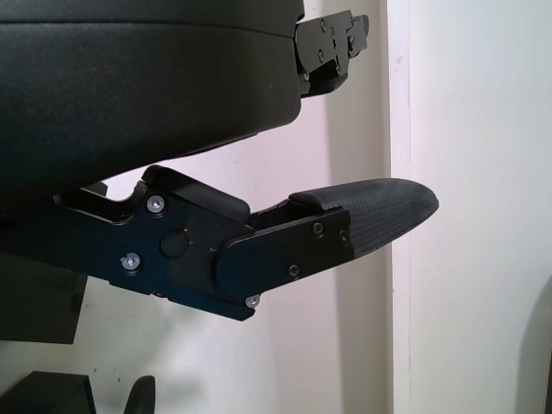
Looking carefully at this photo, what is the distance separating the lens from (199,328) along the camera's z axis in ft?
1.12

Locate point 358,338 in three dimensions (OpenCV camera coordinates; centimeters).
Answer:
(11.9, 19.0, 56.8)

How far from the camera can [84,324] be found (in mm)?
197

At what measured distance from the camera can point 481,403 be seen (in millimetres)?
554

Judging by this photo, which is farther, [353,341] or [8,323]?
[353,341]

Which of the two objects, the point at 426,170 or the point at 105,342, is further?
the point at 426,170

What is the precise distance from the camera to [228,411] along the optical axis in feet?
1.34

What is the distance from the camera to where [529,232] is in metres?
0.50

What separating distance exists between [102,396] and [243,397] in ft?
0.92

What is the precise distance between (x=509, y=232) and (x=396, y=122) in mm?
208

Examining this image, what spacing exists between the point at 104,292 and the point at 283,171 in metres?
0.34

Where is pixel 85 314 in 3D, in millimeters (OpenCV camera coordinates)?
(-99, 56, 198)

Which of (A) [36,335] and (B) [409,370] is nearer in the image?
(A) [36,335]

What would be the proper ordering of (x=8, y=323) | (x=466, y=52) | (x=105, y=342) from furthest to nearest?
(x=466, y=52) → (x=105, y=342) → (x=8, y=323)

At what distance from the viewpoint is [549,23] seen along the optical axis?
444mm

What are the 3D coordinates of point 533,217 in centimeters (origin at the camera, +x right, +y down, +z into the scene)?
(32.4, 1.3, 49.4)

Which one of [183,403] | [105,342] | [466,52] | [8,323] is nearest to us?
[8,323]

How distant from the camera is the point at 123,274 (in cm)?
7.7

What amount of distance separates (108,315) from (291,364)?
0.42 meters

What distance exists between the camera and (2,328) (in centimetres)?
13.3

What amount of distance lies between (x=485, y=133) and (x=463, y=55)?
0.10 m

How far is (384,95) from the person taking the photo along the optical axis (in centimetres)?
46.1

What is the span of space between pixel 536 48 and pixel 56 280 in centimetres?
53.8
